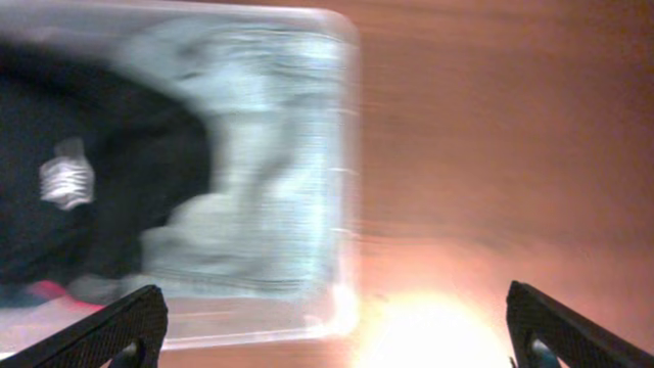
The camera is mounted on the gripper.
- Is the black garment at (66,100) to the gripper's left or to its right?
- Left.
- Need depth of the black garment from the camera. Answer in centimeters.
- 25.7 cm.
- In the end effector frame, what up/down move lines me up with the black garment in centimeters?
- Up: 2.3 cm.
